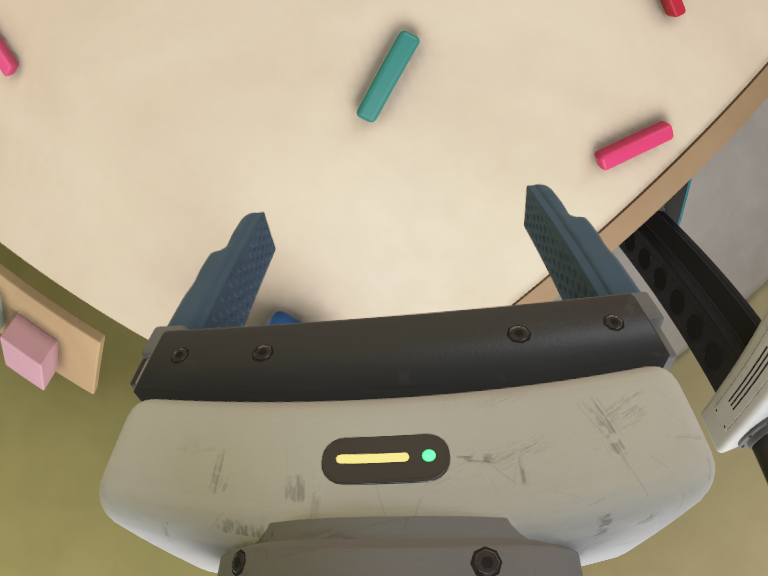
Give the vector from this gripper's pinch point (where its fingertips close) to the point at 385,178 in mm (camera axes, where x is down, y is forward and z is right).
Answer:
(-92, 262, -3)

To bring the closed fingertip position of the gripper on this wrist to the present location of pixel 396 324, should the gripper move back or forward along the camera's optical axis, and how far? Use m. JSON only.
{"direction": "back", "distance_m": 0.084}

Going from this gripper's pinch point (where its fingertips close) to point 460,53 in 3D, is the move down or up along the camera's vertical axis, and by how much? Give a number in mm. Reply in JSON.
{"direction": "up", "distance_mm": 202}

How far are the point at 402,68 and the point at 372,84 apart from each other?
33 mm

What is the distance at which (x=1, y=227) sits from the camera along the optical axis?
17.57 inches

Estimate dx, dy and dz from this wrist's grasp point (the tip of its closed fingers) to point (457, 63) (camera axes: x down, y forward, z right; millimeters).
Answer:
(-194, 179, 68)

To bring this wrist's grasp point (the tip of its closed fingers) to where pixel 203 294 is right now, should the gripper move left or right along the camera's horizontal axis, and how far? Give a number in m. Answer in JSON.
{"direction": "left", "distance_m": 0.062}

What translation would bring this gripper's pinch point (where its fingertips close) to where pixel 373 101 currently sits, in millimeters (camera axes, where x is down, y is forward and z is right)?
(-150, 187, -15)

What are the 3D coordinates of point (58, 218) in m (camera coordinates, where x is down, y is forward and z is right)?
(-0.106, 0.444, -0.498)

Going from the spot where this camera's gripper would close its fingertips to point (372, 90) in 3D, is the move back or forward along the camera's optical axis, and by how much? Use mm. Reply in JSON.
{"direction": "forward", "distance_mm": 180}

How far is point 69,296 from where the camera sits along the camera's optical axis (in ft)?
4.931

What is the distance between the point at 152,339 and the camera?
9.6cm

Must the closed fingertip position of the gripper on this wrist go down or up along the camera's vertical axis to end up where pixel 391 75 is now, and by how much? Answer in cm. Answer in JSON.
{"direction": "up", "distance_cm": 17.1}

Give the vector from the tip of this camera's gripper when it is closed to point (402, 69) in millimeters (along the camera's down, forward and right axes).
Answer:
(-176, 168, 13)

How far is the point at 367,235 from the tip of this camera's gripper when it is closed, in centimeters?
31.2

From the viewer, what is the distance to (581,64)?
328mm

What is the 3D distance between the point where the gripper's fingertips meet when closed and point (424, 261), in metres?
0.335

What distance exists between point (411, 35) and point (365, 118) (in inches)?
3.73

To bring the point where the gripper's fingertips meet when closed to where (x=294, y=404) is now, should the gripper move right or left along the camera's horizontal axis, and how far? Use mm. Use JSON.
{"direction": "left", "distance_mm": 21}

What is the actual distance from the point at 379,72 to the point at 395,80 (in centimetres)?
1.7
